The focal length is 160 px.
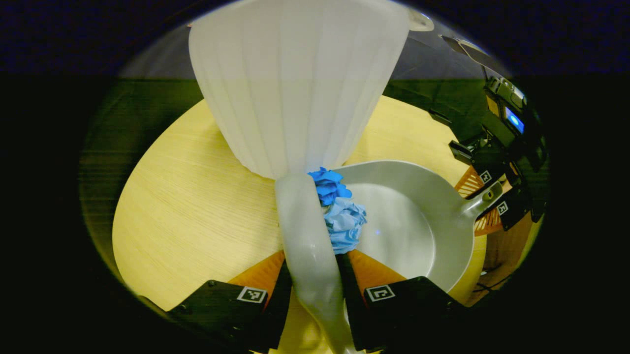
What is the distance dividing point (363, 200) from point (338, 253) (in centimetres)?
9.0

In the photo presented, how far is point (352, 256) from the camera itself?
4.30 inches

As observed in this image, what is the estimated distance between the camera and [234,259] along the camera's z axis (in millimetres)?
139

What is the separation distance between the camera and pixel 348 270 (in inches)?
3.51

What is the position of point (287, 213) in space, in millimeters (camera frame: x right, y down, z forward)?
(-21, 32, 119)

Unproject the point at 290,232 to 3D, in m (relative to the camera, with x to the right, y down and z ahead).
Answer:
(-0.018, 0.046, 0.109)

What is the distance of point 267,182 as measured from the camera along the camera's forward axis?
0.654 ft

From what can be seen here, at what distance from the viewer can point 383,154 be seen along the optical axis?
257mm

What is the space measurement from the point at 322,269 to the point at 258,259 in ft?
0.29

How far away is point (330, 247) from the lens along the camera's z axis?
4.12 inches

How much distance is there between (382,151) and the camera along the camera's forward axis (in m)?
0.26

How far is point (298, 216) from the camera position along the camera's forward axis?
0.12 m

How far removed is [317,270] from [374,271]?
0.04m

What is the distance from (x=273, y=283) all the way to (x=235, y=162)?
0.655ft

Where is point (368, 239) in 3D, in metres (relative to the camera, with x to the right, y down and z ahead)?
(0.061, 0.078, 0.157)

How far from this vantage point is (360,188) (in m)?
0.20
